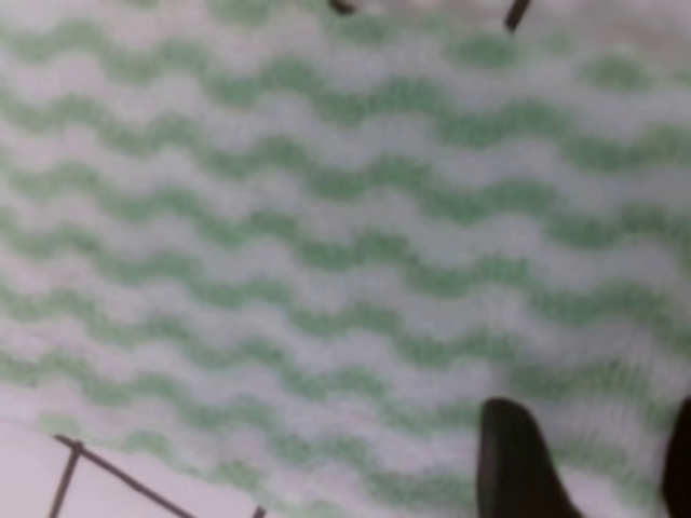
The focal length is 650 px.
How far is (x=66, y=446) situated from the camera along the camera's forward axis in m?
0.150

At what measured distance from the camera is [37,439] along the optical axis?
150 mm

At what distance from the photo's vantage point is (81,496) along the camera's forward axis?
15.1 cm

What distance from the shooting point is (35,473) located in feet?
0.498

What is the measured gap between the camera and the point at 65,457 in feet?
0.493

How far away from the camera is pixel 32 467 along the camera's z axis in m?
0.152

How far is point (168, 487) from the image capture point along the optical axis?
14.6cm
